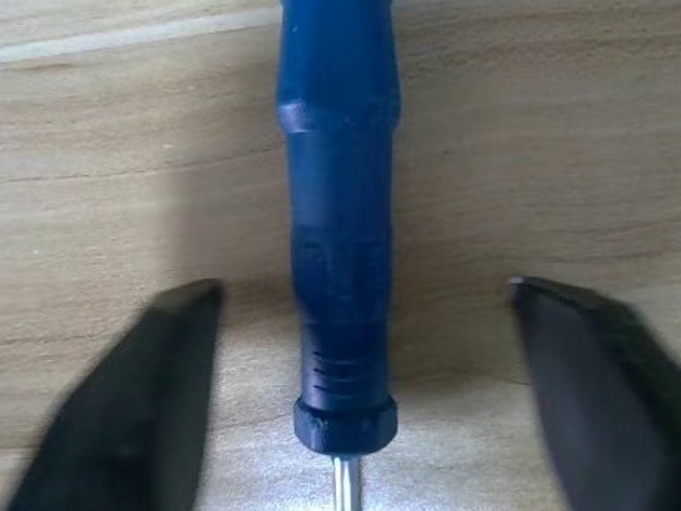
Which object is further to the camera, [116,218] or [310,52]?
[116,218]

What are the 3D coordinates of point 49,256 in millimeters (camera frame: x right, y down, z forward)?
(-60, 0, 118)

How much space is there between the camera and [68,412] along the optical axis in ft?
0.232

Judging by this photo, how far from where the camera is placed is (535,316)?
0.100m

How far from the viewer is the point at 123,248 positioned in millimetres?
117

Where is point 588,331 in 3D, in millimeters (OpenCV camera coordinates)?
(34, 10, 81)

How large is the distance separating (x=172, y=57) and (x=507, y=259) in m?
0.076

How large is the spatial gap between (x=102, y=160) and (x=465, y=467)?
3.70 inches

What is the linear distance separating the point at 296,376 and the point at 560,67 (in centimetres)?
7.7

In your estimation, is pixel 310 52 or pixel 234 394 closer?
pixel 310 52

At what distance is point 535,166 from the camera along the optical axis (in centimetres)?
11.0

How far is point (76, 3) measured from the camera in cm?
11.5

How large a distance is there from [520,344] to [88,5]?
106 mm

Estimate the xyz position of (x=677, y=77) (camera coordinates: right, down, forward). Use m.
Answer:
(0.062, -0.033, 0.108)

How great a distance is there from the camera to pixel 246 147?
112mm

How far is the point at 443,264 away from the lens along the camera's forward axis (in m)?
0.112

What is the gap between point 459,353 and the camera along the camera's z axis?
0.113 metres

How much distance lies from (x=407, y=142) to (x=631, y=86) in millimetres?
42

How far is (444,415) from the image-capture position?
11.4 cm

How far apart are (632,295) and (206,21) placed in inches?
3.82
